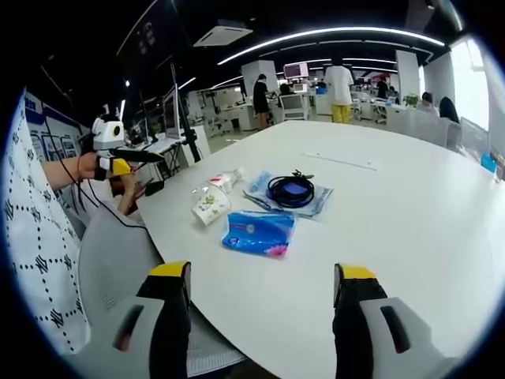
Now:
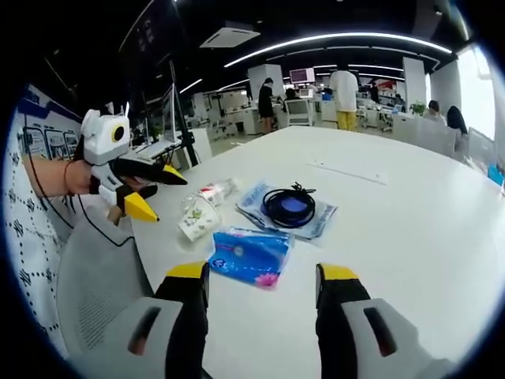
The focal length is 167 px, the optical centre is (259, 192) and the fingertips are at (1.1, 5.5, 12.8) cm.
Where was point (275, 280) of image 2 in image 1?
[285, 250]
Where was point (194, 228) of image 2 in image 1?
[208, 213]
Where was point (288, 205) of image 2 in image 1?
[290, 189]
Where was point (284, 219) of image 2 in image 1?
[287, 200]
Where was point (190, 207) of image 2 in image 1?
[203, 194]
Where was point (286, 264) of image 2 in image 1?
[292, 237]
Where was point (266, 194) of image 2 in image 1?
[270, 181]
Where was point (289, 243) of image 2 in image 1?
[294, 219]
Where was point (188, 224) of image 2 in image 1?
[202, 209]
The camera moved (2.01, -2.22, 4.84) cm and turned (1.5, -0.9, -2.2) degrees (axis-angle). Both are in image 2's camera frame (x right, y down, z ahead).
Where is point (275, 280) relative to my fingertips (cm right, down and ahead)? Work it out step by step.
In image 1: (285, 250)
Lens distortion: too large to triangulate
Depth ≈ 22.0 cm
Right of the camera ≈ 2.4 cm
Down from the camera ≈ 13.0 cm
From the fingertips = (right, down, depth) - fingertips = (2.4, 13.0, 22.0) - (1.1, 5.5, 12.8) = (1.3, 7.5, 9.2) cm
Would the fingertips close on that exact spot? no
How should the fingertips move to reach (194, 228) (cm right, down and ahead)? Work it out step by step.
In image 1: (208, 213)
Lens distortion: too large to triangulate
Depth ≈ 31.0 cm
Right of the camera ≈ -13.0 cm
Down from the camera ≈ 7.3 cm
From the fingertips = (right, down, depth) - fingertips = (-13.0, 7.3, 31.0) - (1.1, 5.5, 12.8) = (-14.1, 1.8, 18.2) cm
Would the fingertips close on that exact spot? no
